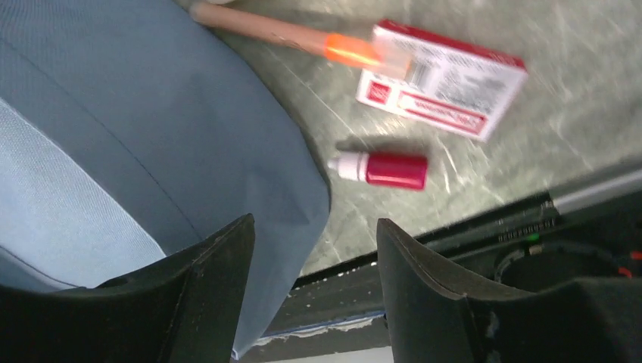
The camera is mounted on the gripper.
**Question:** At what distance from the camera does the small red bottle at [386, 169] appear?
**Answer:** The camera is 7.4 inches from the small red bottle at [386, 169].

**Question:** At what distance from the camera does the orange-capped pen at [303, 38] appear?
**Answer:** The camera is 6.1 inches from the orange-capped pen at [303, 38].

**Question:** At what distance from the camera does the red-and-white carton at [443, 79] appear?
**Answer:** The camera is 5.9 inches from the red-and-white carton at [443, 79].

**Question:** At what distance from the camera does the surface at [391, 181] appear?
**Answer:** The camera is 7.5 inches from the surface at [391, 181].

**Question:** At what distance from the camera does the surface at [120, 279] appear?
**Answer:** The camera is 3.0 inches from the surface at [120, 279].

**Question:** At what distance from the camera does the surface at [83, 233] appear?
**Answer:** The camera is 7.7 inches from the surface at [83, 233].

